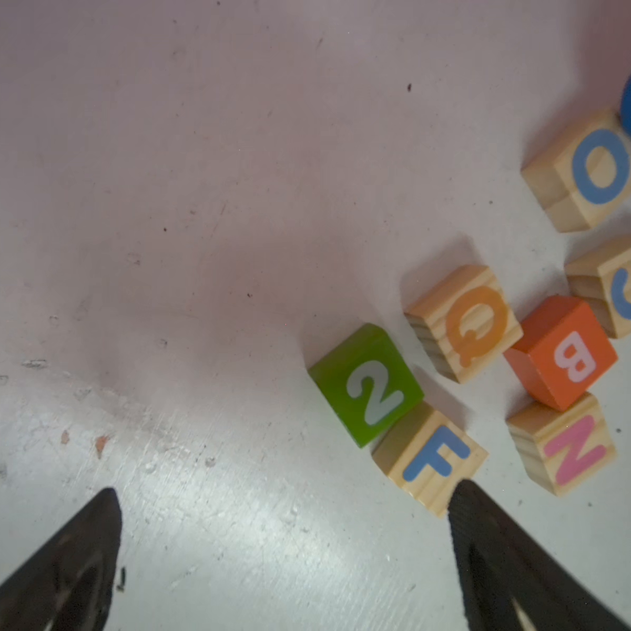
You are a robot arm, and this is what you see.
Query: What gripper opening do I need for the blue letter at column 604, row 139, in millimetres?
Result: That'd be about 22 millimetres.
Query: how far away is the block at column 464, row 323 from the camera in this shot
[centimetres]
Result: Roughly 12.7 centimetres from the viewpoint.
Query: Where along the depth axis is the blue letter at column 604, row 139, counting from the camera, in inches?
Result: 5.0 inches or so.
